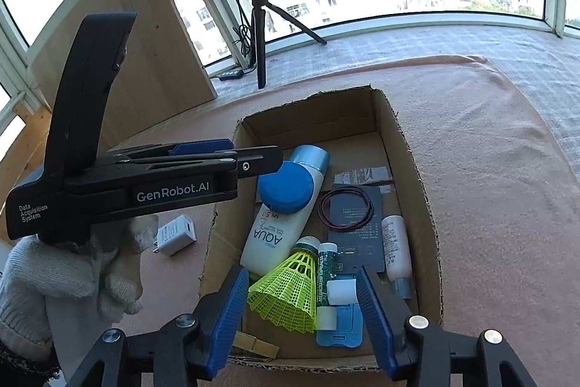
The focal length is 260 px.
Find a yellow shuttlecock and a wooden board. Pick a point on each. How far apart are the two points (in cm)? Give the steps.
Yellow shuttlecock: at (284, 296), depth ≈ 17.2 cm
Wooden board: at (162, 79), depth ≈ 47.0 cm
Offset across the image ≈ 44.5 cm
Depth offset = 47.0 − 17.2 = 29.8 cm
Straight-line distance = √(offset across the image² + depth offset²) = √(44.5² + 29.8²) = 53.6 cm
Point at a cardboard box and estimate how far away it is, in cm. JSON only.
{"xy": [355, 124], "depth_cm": 29.8}
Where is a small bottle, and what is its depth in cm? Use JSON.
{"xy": [395, 239], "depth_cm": 20.2}
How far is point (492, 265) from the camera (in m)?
0.182
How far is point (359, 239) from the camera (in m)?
0.225
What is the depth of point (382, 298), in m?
0.093
